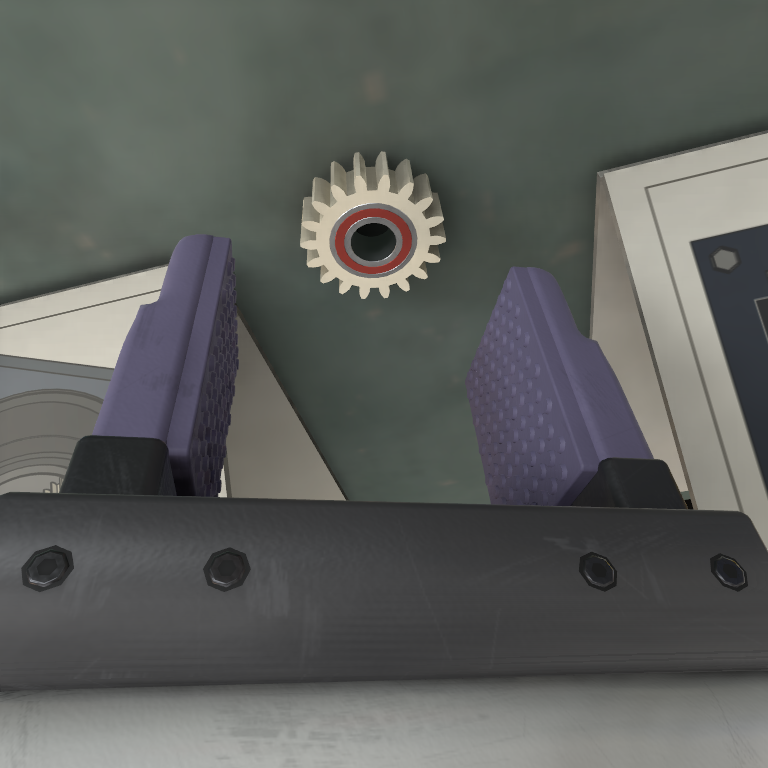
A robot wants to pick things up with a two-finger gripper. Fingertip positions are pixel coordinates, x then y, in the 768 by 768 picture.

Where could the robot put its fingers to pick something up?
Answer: [[263, 230], [482, 213]]

